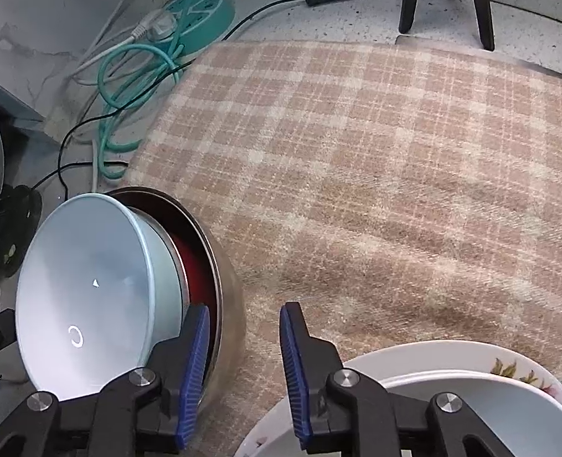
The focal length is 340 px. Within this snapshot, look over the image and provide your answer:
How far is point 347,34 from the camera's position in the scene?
0.297 m

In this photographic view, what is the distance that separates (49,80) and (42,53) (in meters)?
0.040

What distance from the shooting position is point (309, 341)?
98 millimetres

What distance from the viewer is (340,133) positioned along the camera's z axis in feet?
0.732

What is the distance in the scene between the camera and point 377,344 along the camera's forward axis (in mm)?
174

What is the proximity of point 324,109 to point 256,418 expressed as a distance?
209mm

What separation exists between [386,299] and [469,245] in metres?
0.057

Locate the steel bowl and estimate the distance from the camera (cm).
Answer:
(225, 310), 13.9 cm

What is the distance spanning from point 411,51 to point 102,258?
0.854 feet

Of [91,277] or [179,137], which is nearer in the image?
[91,277]

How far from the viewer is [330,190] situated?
0.692 feet

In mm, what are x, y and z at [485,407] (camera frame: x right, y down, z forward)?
(87, 74, 110)

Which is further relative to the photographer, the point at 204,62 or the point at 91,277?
the point at 204,62

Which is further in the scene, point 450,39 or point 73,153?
point 73,153

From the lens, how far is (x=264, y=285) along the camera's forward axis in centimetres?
20.5

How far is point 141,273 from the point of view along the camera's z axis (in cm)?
15.4

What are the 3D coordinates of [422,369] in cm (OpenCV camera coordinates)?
(6.5, 6.3, 13.7)

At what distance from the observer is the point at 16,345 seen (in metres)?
0.304
